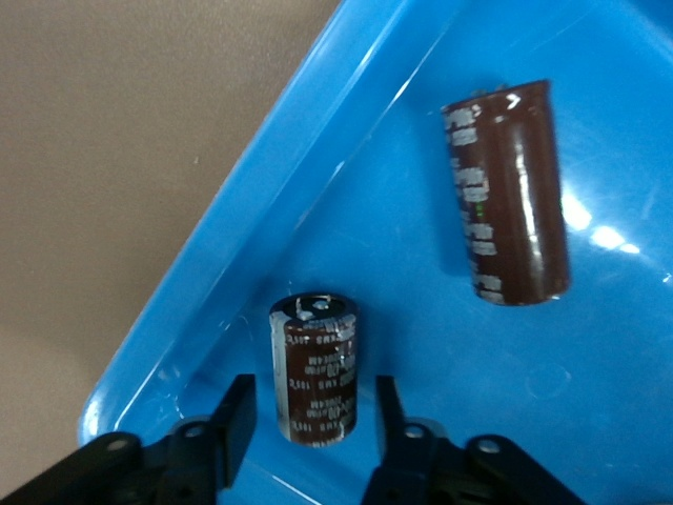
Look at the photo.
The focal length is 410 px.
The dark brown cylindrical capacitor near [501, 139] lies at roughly 11 centimeters from the camera.
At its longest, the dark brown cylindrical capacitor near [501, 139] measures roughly 6 centimeters.
